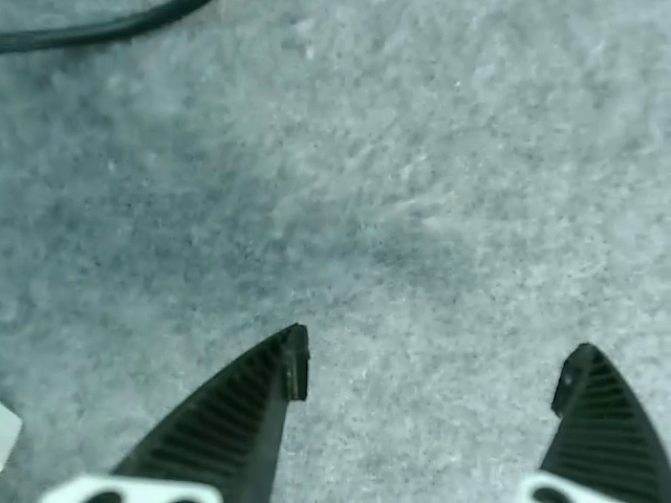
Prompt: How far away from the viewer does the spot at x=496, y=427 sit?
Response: 15.4 cm or so.

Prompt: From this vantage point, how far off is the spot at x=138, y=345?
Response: The camera is 15.0 cm from the spot at x=138, y=345.

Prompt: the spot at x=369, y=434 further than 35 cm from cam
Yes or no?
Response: No.

